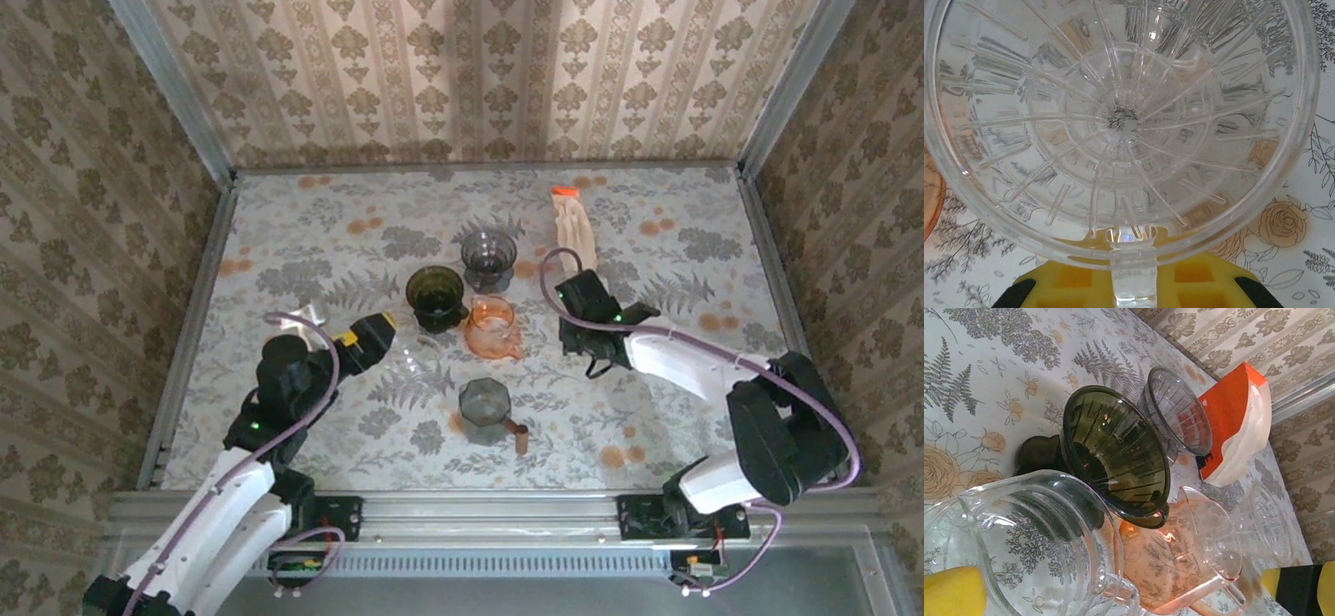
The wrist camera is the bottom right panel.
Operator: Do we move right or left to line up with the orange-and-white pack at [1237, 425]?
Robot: Right, no doubt.
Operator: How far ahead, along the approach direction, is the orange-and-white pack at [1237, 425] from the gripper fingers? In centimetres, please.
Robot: That'd be 36.5 cm.
